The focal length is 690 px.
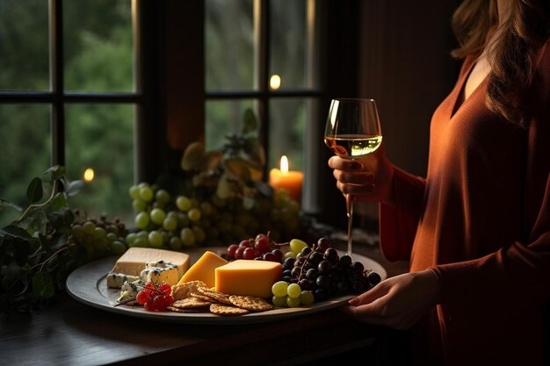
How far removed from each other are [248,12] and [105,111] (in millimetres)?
3764

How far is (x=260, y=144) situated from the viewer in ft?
6.57

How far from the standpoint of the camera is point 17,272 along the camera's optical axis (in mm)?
1261

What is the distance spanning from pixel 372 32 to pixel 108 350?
56.5 inches

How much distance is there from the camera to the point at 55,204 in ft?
4.70

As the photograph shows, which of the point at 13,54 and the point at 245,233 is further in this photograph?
the point at 13,54

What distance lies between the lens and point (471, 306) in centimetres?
124

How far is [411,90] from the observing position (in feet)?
7.08

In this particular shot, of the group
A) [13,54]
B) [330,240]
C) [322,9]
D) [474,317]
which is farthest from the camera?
[13,54]

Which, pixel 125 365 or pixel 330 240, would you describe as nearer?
pixel 125 365

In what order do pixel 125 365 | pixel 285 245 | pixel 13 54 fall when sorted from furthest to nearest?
pixel 13 54 → pixel 285 245 → pixel 125 365

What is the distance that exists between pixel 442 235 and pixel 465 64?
1.56ft

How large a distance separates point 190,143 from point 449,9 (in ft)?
2.95

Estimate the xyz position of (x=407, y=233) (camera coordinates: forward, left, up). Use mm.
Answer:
(1675, -323, -124)

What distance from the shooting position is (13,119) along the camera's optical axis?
4.05m

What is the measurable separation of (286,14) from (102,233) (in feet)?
3.30

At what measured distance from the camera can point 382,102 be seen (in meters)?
2.16

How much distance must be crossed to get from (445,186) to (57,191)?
0.97 metres

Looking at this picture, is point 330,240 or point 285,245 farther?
point 330,240

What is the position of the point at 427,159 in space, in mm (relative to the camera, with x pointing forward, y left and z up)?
(2166, -481, 75)

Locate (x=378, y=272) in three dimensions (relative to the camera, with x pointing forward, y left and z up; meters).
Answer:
(1.42, -0.21, -0.19)

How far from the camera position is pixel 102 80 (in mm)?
5277

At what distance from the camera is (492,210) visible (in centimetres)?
135
